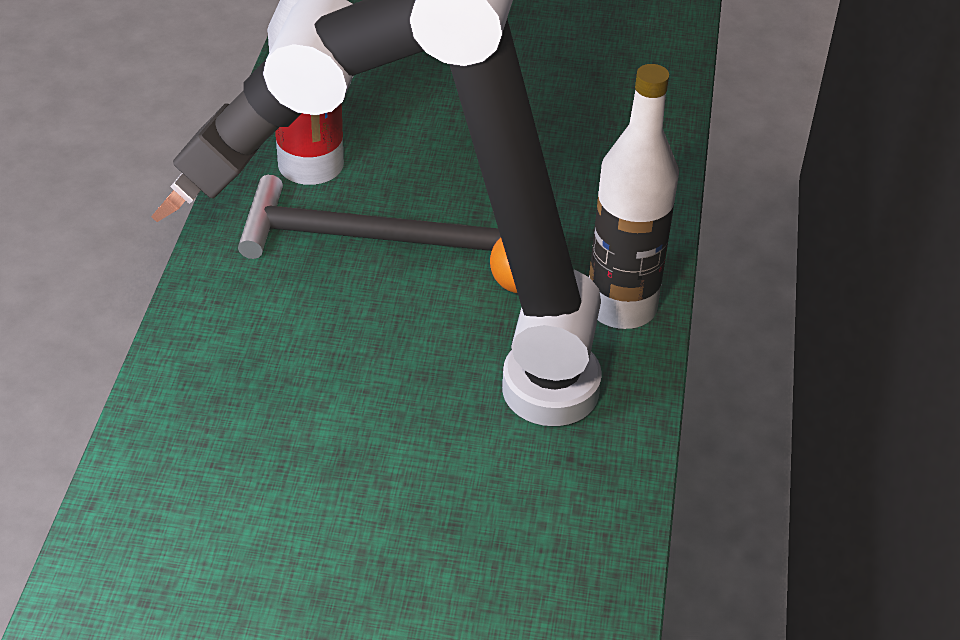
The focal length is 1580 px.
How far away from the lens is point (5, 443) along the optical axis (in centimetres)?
247.4

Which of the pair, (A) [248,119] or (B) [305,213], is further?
(B) [305,213]

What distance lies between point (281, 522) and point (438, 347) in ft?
0.880

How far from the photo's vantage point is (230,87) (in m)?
3.130

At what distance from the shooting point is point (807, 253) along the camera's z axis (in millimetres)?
2672

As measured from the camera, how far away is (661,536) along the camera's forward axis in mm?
1463

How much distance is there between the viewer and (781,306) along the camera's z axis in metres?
2.744

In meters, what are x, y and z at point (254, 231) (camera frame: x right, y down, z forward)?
(-0.243, -0.095, 1.699)

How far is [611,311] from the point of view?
1.637 m

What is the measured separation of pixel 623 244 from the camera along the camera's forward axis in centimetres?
156.8

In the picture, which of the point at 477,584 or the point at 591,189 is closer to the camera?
the point at 477,584

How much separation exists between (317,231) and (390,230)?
8.1 centimetres

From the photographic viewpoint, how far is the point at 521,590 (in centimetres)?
141.6

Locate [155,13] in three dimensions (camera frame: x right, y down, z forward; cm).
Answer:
(-67.9, -64.2, 329.9)

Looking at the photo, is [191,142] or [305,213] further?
[305,213]

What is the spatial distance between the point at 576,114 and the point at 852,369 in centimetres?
47.6

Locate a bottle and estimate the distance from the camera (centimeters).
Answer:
(635, 209), 153.3 centimeters

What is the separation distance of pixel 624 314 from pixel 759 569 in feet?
2.791
